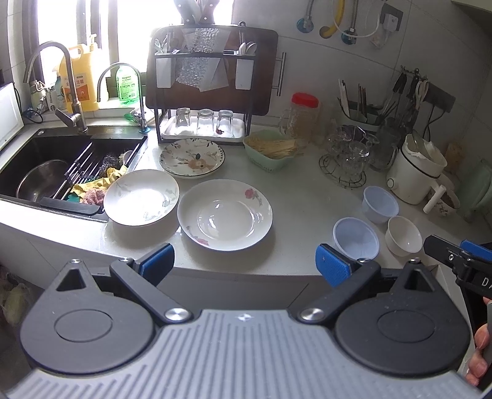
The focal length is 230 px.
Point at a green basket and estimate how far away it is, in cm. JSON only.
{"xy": [271, 150], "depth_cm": 64.0}
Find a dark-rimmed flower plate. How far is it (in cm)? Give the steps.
Location: (192, 158)
Edge pixels: (160, 162), (223, 152)
Apparent span = √((223 − 160)² + (162 − 152)²) = 64 px
Real span ≈ 18.5 cm
Distance = focal length × real span ÷ apparent span = 230 × 18.5 ÷ 64 = 66.5 cm
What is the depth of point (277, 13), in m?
0.57
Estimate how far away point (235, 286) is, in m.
0.46
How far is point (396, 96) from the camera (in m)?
0.69
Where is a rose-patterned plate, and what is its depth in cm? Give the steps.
Location: (224, 215)
Edge pixels: (177, 215), (272, 215)
Apparent span = 272 − 177 = 95 px
Real span ≈ 20.6 cm
Distance = focal length × real span ÷ apparent span = 230 × 20.6 ÷ 95 = 49.9 cm
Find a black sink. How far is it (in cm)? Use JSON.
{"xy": [61, 160], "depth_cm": 78.4}
